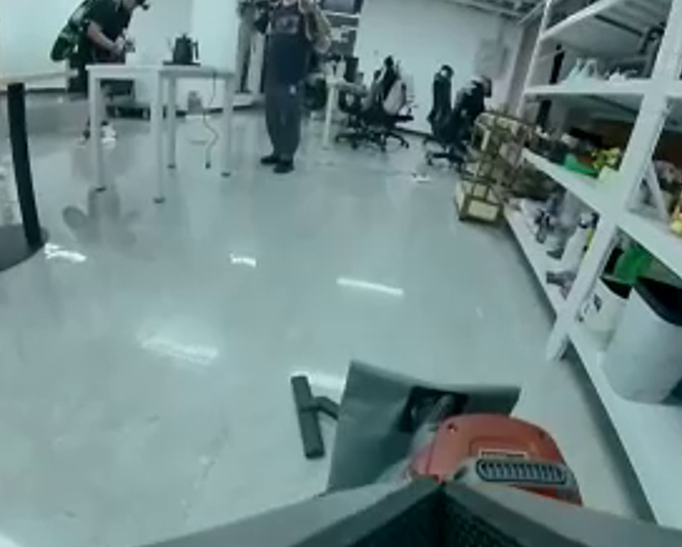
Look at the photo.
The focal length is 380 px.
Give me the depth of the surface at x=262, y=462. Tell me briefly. Maybe 32.6 inches.
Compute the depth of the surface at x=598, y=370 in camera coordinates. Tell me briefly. The surface at x=598, y=370 sits about 36.2 inches away.
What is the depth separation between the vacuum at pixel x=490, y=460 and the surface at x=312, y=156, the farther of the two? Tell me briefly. Something like 137.4 inches.
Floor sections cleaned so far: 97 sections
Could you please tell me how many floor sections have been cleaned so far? 97 sections
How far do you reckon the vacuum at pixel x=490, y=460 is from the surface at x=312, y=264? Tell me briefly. About 57.0 inches apart.
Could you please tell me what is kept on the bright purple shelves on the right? The shelves on the right are actually white rather than purple, and they hold assorted items, including some bins.
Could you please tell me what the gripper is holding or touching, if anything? It's hard to be sure, but the gripper at the bottom edge seems to be at or near a red and grey device, and contact isn't clear.
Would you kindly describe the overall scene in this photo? This is a bright indoor room with a shiny, pale floor, where two people are near a white table in the background. Office chairs stand towards the back, and white shelves filled with various items run along the right side. A red and grey device is in the foreground.
